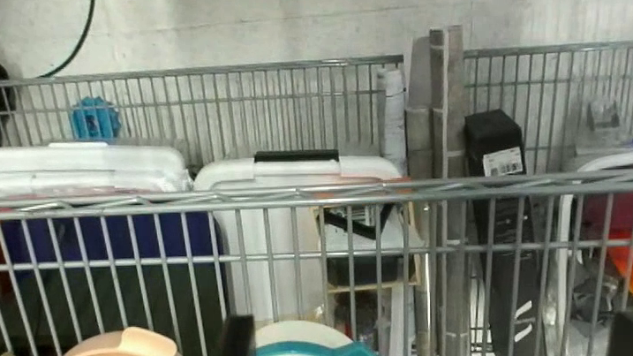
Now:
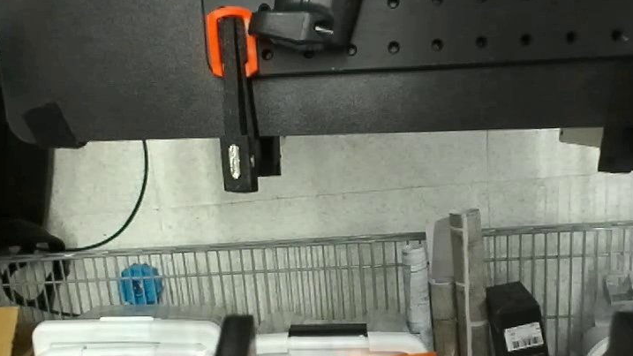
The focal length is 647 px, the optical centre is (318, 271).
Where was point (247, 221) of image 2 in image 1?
[209, 48]
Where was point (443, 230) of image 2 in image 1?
[422, 50]
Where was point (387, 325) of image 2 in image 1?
[359, 152]
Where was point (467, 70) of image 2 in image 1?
out of view
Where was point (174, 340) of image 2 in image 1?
[131, 167]
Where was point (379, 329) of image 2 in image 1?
[351, 154]
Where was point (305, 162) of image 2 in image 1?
out of view
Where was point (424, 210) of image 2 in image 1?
[401, 35]
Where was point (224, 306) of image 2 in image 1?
[186, 142]
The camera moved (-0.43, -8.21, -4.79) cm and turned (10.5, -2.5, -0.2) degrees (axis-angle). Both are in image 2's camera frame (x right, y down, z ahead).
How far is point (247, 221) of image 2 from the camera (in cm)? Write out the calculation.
In image 1: (209, 48)
Lens distortion: small
Corrected for the turn = (209, 48) rotated by (-10.5, 2.5, 0.2) degrees = (243, 175)
Disparity in y = 175 - 221 = -46 px
Pixels from centre = 175 - 271 = -96 px
Depth = (focal length * move down - pixels from centre * move ahead) / disparity = (647 * (-8.21) - (-96) * (-4.79)) / (-46) = (-5311.87 - 459.84) / (-46) = -5771.71 / (-46) = 125.5 cm
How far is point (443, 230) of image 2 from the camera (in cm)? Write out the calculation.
In image 1: (422, 50)
Lens distortion: small
Corrected for the turn = (422, 50) rotated by (-10.5, 2.5, 0.2) degrees = (447, 175)
Disparity in y = 175 - 230 = -55 px
Pixels from centre = 175 - 271 = -96 px
Depth = (focal length * move down - pixels from centre * move ahead) / disparity = (647 * (-8.21) - (-96) * (-4.79)) / (-55) = (-5311.87 - 459.84) / (-55) = -5771.71 / (-55) = 104.9 cm
